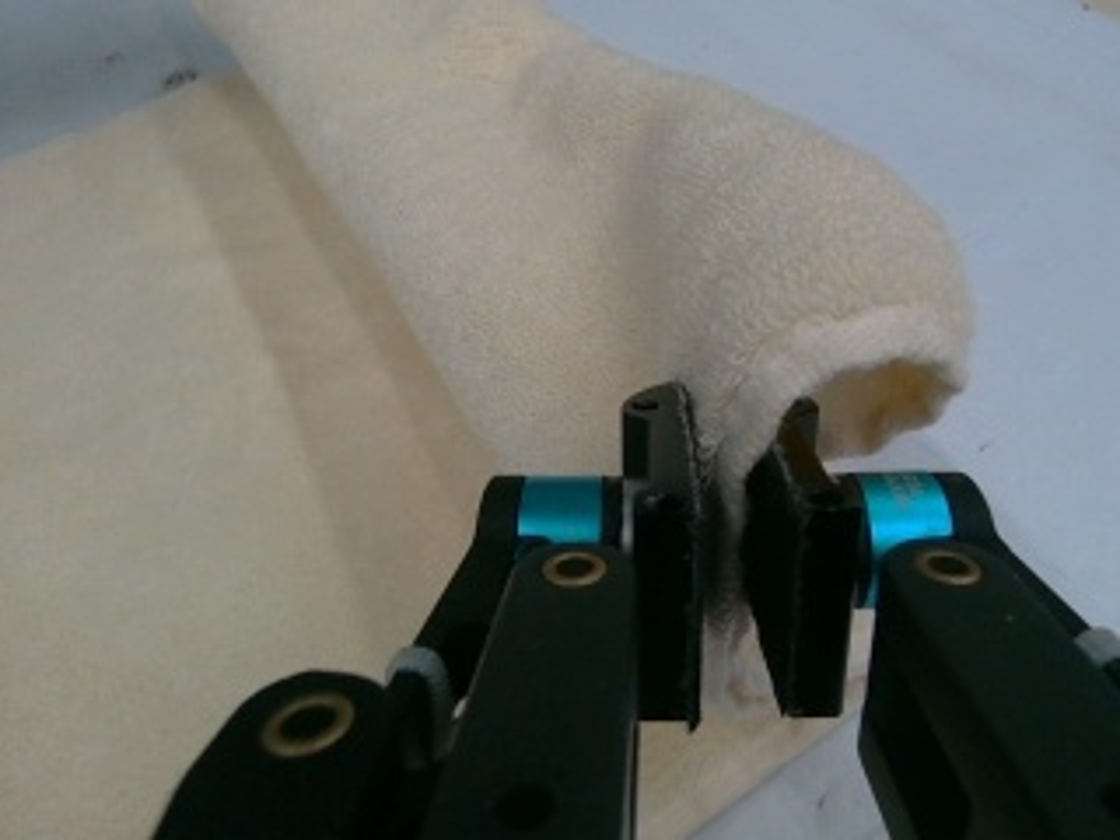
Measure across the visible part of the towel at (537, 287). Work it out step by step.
Actual size ≈ 9.2 cm
Edges: (474, 429), (638, 62)
Size in pixels = √((638 - 474)² + (429 - 62)²) = 402 px
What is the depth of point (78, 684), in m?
0.185
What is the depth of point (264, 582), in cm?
19.6
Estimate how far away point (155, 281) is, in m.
0.269
